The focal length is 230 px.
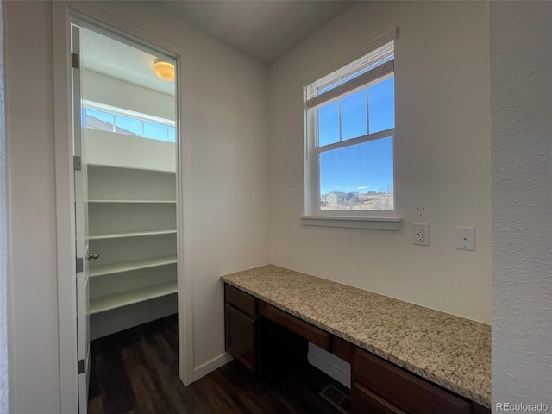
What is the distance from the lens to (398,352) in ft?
3.16

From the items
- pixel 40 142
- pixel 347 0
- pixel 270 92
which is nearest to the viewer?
pixel 40 142

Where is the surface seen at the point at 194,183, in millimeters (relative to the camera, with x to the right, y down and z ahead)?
(-656, -191, 1855)

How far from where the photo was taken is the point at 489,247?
3.79 ft

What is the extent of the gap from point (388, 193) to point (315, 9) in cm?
144

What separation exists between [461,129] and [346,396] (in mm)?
1900

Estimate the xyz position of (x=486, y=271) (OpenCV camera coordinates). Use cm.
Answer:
(105, 32, 116)

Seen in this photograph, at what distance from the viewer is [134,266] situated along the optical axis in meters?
2.45

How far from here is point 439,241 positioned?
51.4 inches

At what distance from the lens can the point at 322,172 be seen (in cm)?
201

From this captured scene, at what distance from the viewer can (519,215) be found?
524mm

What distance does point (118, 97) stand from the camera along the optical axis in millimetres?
2734

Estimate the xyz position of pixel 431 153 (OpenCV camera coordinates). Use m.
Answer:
(0.89, -0.30, 1.32)

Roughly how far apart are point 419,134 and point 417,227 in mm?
550

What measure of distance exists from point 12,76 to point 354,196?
2.14m

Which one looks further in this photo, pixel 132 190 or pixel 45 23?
pixel 132 190

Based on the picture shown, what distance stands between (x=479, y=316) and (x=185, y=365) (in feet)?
6.48

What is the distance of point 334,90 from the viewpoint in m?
1.84

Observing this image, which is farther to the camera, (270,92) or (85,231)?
(270,92)

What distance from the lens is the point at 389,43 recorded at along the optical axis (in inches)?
59.6

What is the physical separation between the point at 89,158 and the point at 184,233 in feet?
5.07

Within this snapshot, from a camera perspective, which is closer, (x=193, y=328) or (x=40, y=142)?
(x=40, y=142)

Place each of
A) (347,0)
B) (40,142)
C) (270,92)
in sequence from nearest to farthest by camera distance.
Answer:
(40,142) → (347,0) → (270,92)
